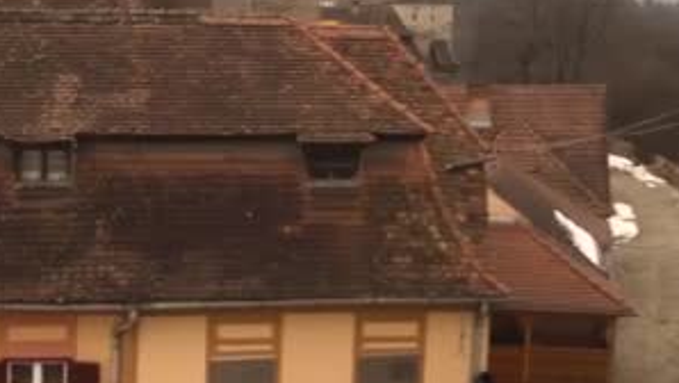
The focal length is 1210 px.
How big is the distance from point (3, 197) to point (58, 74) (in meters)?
1.89

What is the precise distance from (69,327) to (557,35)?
186 feet

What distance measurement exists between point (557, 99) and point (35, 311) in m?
18.5

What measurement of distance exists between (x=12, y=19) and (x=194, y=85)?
111 inches

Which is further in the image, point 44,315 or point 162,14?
point 162,14

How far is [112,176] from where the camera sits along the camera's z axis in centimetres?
1485

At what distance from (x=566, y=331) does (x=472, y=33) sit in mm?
63887

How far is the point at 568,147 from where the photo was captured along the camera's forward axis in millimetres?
27800

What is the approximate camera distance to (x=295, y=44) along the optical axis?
16.5 m

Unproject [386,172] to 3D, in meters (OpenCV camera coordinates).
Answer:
(0.59, -0.25, 15.65)

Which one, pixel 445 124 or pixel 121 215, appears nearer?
pixel 121 215

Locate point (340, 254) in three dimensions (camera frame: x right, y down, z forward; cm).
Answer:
(1, 76, 1489)

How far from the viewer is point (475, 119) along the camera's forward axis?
1026 inches

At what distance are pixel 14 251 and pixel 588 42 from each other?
2249 inches

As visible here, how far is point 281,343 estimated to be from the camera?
1472 cm

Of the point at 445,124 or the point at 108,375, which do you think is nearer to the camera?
the point at 108,375

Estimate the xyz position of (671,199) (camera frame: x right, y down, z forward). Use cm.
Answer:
(1211, 28, 4574)

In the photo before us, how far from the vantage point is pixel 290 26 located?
55.2 feet

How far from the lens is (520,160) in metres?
24.8

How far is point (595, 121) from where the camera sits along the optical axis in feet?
95.9

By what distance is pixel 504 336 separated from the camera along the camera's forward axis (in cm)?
1778
